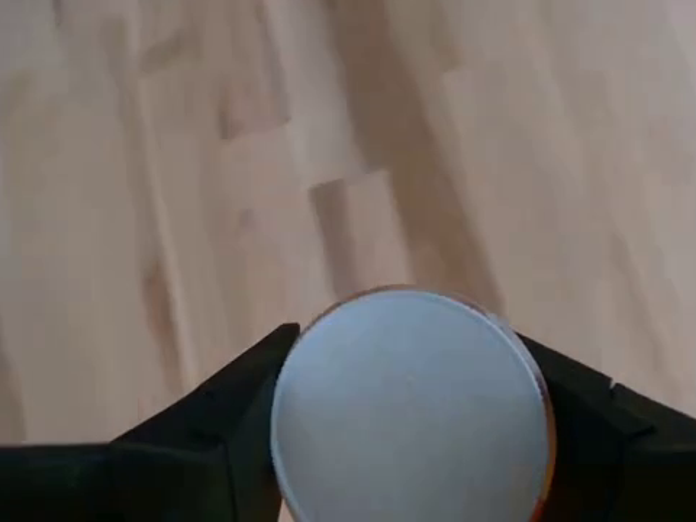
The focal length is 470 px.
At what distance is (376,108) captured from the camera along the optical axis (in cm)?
26.7

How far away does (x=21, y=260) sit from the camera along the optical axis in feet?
0.892

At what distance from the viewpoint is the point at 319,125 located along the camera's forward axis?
0.881 feet

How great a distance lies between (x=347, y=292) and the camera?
0.833 feet

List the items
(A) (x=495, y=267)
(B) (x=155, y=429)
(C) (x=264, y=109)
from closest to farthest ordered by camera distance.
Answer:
1. (B) (x=155, y=429)
2. (A) (x=495, y=267)
3. (C) (x=264, y=109)

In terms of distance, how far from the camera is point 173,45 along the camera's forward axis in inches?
11.16

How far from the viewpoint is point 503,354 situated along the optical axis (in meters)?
0.075

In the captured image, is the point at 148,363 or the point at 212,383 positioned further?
the point at 148,363

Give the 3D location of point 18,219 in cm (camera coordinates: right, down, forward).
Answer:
(-19.4, -2.4, 27.6)

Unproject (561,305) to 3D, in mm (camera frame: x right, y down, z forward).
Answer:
(112, 23, 243)

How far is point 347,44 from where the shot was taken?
0.899ft

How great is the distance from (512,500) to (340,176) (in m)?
0.212

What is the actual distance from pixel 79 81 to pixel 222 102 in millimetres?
93

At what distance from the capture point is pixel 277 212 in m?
0.263

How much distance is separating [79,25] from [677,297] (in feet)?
1.246

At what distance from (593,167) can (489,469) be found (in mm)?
228

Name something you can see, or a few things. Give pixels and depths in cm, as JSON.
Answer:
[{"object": "round white cap", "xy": [408, 399], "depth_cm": 7.5}]

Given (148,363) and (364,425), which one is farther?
(148,363)
